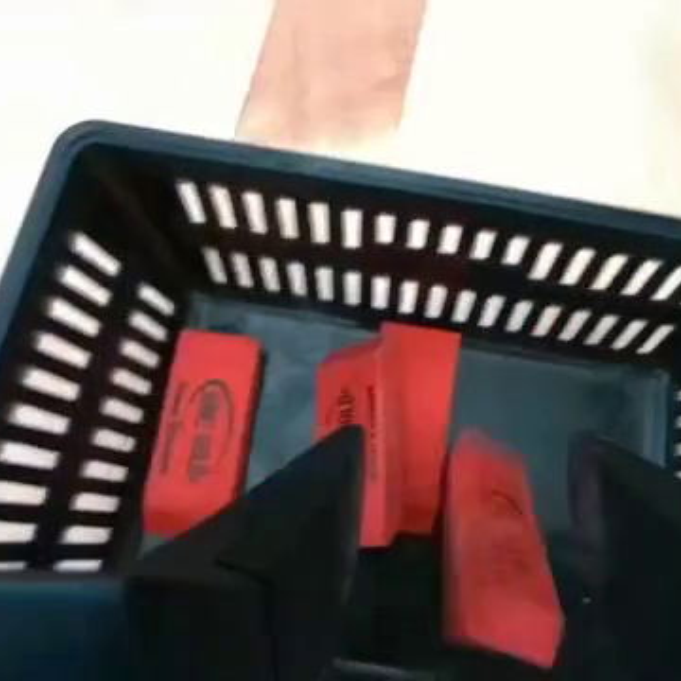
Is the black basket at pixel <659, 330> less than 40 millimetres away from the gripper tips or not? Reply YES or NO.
NO
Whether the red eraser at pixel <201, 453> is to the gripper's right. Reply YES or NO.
NO
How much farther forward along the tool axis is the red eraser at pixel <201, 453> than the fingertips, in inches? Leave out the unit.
1.2
